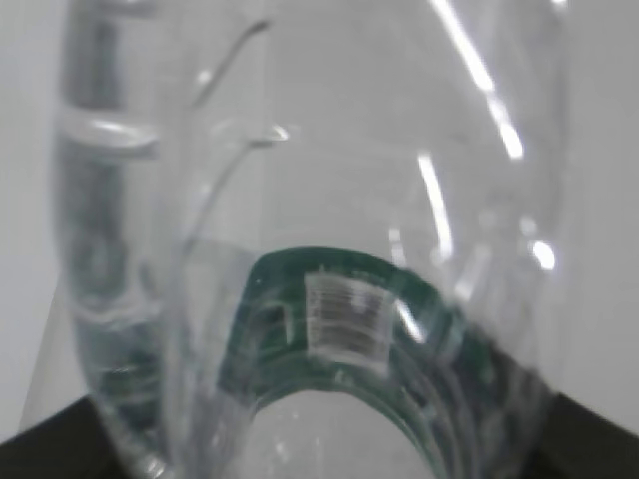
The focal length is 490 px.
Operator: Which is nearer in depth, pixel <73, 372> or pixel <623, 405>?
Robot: Pixel <623, 405> is closer.
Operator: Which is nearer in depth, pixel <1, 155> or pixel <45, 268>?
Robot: Pixel <1, 155> is closer.
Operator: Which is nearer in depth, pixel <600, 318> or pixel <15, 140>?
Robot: Pixel <600, 318> is closer.
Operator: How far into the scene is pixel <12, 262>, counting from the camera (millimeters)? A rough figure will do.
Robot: Roughly 395 mm from the viewpoint.
